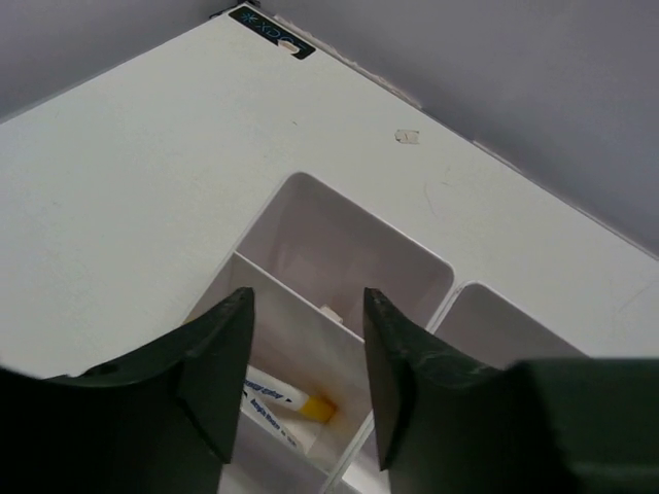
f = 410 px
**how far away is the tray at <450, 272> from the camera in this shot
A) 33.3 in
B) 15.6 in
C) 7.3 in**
C

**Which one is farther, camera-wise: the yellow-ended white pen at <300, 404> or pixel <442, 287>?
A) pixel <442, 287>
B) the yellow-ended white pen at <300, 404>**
B

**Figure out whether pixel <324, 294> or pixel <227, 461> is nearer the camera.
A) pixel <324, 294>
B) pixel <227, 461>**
B

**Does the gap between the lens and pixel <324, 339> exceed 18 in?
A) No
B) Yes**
A

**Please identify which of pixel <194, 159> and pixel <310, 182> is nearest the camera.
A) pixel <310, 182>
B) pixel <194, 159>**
A

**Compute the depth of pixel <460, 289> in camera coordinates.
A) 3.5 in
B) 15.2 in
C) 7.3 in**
C

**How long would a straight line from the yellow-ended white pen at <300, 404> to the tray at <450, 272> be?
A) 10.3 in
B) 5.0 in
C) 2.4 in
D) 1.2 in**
B

